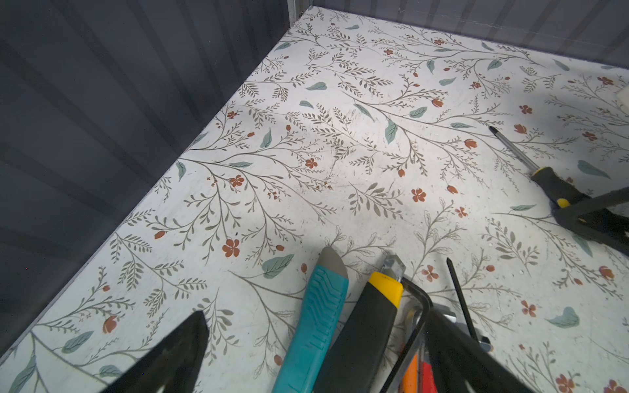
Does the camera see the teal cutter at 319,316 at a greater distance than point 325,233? no
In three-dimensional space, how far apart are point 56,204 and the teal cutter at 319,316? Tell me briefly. approx 0.288 m
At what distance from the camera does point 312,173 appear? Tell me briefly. 0.265 m.
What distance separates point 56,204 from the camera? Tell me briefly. It's roughly 0.228 m from the lens.
